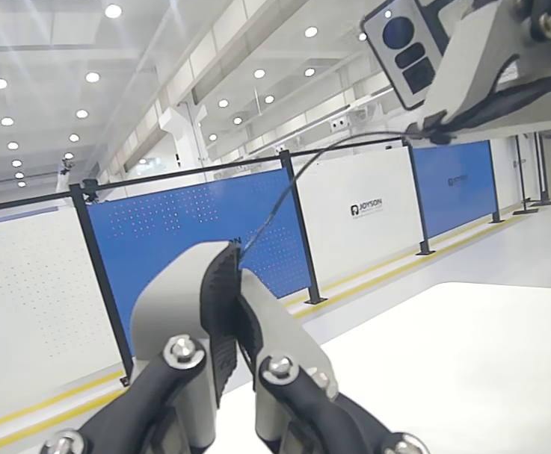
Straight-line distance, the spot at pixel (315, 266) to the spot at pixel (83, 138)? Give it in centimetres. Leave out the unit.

541

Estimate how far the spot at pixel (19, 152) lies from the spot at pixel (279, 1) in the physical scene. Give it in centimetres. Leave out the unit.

492

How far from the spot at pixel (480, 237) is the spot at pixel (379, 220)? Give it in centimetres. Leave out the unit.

111

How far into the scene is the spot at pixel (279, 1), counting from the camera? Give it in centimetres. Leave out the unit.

495

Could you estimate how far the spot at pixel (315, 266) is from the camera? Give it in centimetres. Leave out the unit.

278

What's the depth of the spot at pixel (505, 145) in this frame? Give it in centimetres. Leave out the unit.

395

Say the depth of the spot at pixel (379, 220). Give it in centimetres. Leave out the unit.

312

